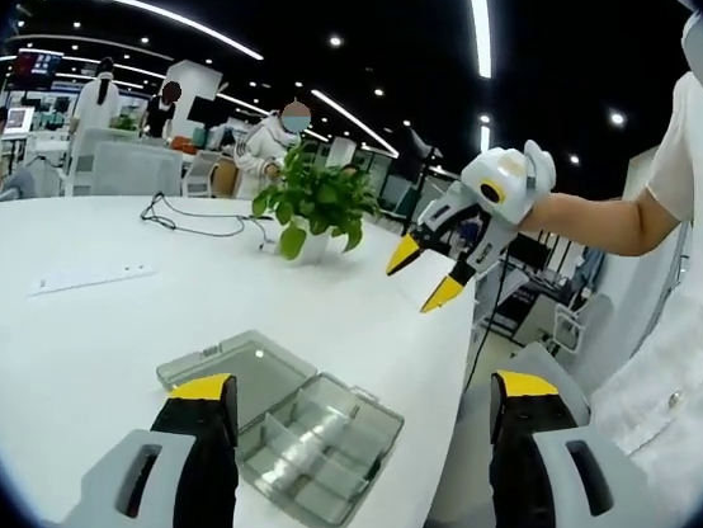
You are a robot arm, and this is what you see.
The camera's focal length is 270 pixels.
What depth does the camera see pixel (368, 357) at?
434 millimeters.

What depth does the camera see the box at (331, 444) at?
246 millimeters.

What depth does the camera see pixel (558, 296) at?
2199 millimeters.

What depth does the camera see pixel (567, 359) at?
1727 millimeters.

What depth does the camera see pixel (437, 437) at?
292 millimeters.

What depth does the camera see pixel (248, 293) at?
490 millimeters.

